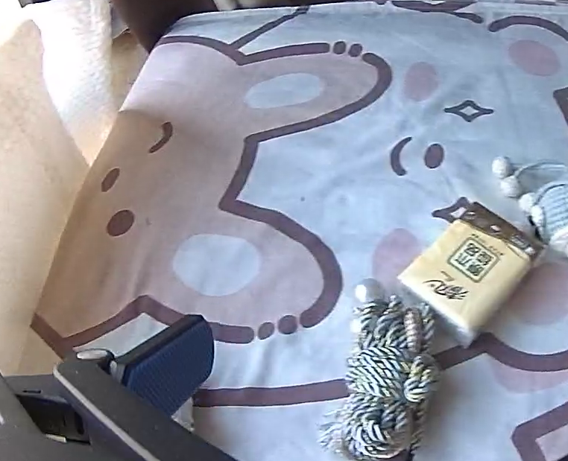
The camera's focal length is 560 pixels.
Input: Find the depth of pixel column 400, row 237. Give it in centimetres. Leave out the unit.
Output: 35.6
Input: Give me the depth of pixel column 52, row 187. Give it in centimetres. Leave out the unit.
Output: 40.9
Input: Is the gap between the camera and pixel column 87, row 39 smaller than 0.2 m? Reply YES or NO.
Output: NO
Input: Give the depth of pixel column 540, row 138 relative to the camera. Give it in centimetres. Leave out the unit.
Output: 38.1
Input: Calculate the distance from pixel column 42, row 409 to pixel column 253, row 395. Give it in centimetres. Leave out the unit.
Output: 23.4
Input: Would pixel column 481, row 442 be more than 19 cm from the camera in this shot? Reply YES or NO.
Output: YES
